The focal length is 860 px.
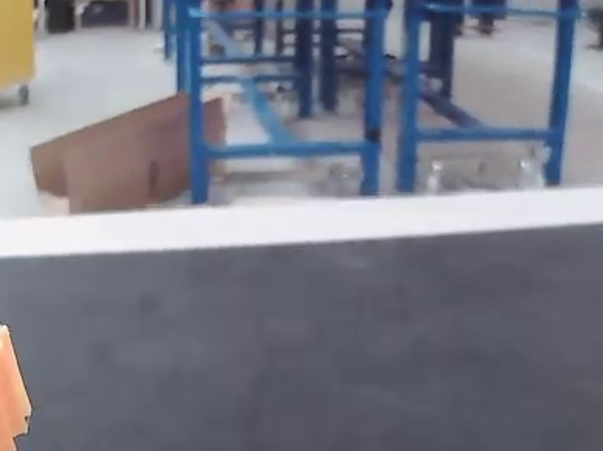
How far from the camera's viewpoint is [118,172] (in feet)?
9.54

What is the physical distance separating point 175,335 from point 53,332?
12.2 centimetres

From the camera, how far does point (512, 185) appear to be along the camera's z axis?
3361 millimetres

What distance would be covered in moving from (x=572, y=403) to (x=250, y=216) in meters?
0.52

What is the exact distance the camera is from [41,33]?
252.26 inches

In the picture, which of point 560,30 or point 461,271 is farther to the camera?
point 560,30

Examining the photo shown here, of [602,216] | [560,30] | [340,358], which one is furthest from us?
[560,30]

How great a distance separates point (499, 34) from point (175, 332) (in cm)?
626.0

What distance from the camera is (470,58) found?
5695 millimetres

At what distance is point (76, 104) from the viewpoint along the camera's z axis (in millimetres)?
4378

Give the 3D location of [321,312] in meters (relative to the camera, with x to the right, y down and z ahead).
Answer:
(0.020, 0.085, 0.841)

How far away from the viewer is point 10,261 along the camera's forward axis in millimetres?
933

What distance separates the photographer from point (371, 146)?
3076 millimetres

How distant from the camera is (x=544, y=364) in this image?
0.75 meters

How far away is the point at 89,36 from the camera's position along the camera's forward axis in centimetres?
626.6

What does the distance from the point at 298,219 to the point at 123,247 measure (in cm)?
22.7

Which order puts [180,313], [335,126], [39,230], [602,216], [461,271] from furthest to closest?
[335,126], [602,216], [39,230], [461,271], [180,313]

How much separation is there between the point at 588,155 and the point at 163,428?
12.089 ft

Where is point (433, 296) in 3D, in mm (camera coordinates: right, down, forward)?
(136, 74, 878)

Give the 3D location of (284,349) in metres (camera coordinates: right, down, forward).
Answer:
(-0.016, 0.112, 0.772)

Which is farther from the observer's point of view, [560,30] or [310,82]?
[310,82]

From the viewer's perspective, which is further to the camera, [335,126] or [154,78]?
[154,78]

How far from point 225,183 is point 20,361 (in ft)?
8.26
